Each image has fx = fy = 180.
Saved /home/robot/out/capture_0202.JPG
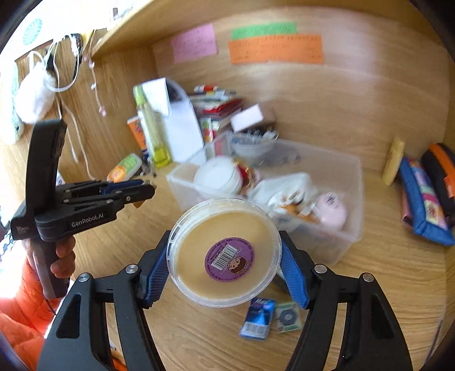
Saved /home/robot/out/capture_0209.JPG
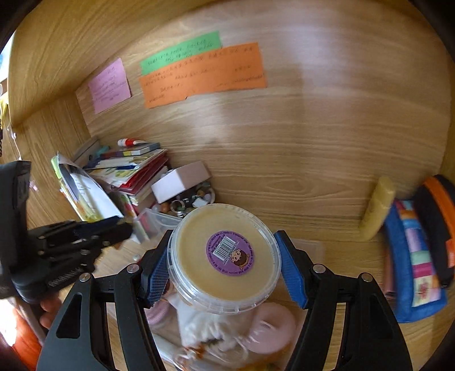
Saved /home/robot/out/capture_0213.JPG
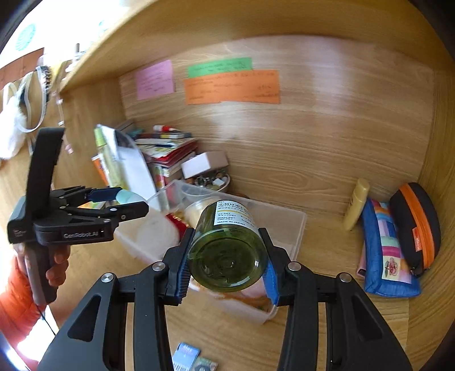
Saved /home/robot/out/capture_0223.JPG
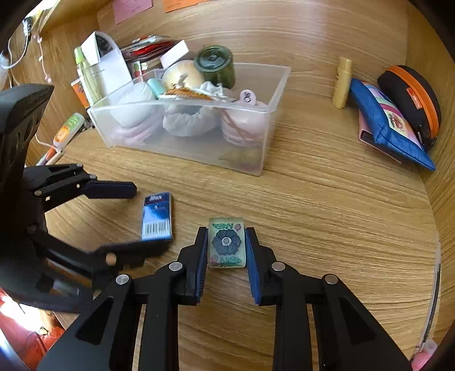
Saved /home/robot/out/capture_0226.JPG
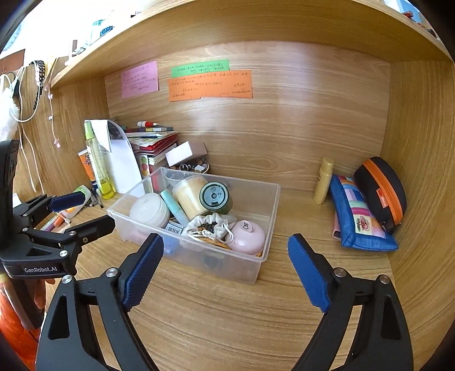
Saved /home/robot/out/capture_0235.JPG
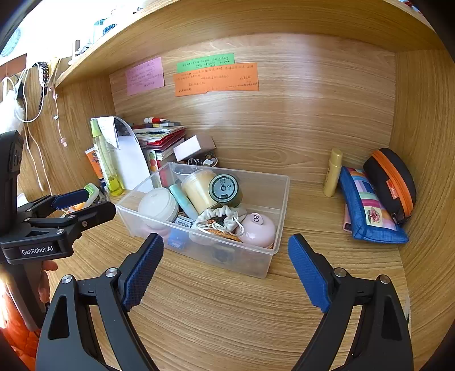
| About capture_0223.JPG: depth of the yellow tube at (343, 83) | 208 millimeters |
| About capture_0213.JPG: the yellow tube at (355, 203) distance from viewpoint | 243 millimeters |
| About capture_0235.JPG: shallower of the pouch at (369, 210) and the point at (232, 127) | The pouch at (369, 210) |
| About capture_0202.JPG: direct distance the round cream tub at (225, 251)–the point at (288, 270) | 37 millimeters |
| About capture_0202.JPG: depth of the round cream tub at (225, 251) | 93 millimeters |
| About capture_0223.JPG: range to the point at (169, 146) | 184 millimeters |
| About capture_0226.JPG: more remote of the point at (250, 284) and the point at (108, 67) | The point at (108, 67) |
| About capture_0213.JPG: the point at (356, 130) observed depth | 228 millimeters |
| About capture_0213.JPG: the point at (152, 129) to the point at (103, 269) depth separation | 200 millimeters |
